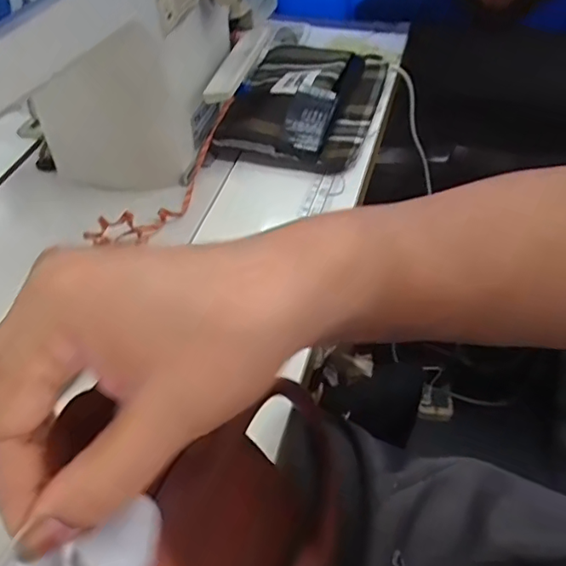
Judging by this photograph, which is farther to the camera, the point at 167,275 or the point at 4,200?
the point at 4,200

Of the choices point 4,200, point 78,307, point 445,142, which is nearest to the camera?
point 78,307

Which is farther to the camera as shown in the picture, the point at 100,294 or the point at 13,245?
the point at 13,245

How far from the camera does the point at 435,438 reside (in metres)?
1.12

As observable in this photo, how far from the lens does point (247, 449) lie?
26.9 centimetres

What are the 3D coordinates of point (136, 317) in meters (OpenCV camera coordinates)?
(-0.042, 0.010, 0.158)

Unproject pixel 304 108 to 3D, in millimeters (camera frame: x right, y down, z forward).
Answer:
(18, -148, 478)

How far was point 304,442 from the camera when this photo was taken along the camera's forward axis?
301mm

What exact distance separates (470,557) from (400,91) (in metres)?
0.44

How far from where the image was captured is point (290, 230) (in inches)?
8.20

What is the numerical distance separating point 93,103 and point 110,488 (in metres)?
0.33

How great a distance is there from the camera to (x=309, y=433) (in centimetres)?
30.5

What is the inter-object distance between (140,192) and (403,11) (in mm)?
472

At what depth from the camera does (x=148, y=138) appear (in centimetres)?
43.1

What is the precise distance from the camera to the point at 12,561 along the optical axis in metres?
0.17

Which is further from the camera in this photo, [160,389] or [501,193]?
[501,193]

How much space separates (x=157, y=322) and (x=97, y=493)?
0.176ft

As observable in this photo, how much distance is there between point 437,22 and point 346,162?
1.209ft

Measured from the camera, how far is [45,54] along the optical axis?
27.2 cm

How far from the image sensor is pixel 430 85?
0.97 meters

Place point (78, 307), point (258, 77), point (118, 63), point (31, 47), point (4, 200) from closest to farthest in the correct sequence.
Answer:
point (78, 307), point (31, 47), point (118, 63), point (4, 200), point (258, 77)

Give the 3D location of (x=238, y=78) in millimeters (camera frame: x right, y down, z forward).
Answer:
(-33, -152, 418)

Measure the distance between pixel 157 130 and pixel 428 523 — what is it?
1.194 feet
